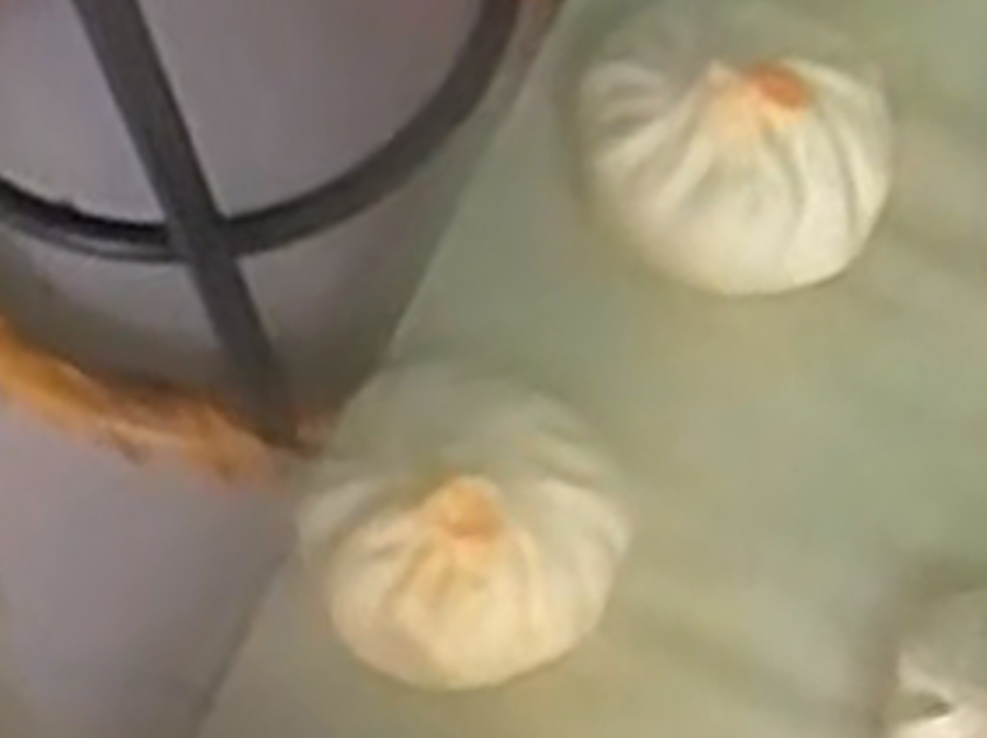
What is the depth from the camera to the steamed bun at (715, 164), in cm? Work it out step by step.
Opposite edges: (577, 141), (894, 141)
True size across the line of sight ≈ 5.5 cm
Size in the image = 894 - 577 = 317 px
Focal length ≈ 2640 px
Depth = focal length · true size / size in the image = 2640 · 5.5 / 317 = 45.8 cm
